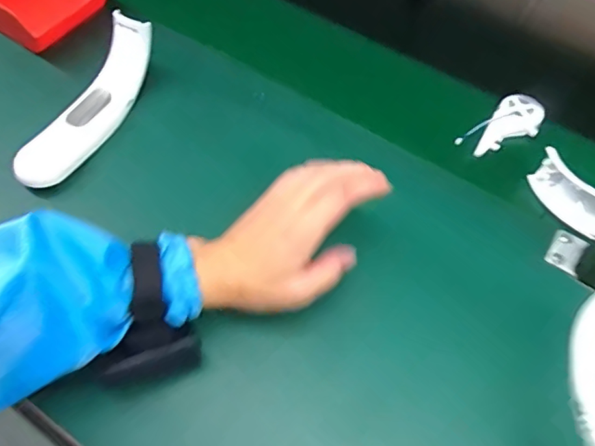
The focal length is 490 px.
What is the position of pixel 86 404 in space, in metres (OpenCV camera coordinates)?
(-0.161, 0.138, 0.370)

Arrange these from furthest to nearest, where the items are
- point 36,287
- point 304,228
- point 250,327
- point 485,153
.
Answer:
1. point 485,153
2. point 250,327
3. point 304,228
4. point 36,287

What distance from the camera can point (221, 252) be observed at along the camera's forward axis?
0.372 metres

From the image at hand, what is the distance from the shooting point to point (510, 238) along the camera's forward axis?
1.528ft

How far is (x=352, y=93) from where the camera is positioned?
1.187 metres

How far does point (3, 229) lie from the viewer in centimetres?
32.3

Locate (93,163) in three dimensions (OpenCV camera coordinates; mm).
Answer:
(-205, -60, 492)

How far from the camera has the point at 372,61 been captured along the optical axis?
3.784ft

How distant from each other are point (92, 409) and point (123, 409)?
0.91 inches

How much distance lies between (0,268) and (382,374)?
0.296 meters

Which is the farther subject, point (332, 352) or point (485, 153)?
point (485, 153)

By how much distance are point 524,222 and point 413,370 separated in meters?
0.187

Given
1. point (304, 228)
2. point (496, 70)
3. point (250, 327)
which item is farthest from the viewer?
point (496, 70)

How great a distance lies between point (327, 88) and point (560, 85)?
0.576 meters

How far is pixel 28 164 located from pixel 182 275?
22.4cm

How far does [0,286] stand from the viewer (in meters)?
0.277

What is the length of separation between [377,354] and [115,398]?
0.214 metres

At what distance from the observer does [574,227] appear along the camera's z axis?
0.487 metres

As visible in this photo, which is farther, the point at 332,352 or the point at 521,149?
the point at 521,149

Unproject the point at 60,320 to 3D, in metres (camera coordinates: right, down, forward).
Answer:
(-0.151, 0.062, 0.309)

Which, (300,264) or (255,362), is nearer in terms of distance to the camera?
(300,264)

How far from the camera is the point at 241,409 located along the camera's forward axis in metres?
0.402

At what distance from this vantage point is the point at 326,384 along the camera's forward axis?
16.27 inches
